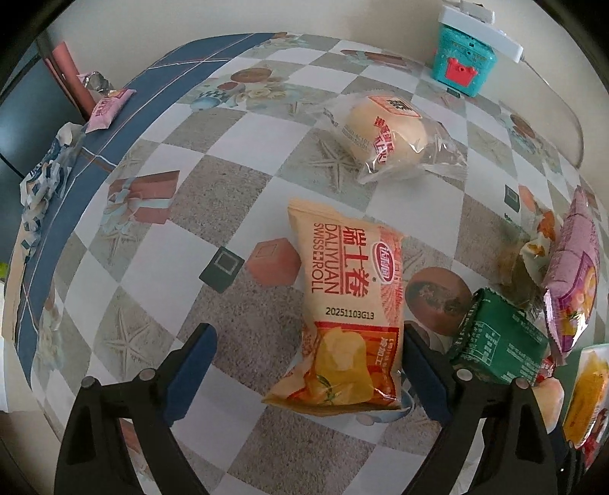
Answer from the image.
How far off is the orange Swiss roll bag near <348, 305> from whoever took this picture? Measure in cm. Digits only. 8.6
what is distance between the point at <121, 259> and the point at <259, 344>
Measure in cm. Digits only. 12.5
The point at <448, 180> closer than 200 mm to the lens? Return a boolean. True
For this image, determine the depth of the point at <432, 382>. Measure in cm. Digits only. 7.0
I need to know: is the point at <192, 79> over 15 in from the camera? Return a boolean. False
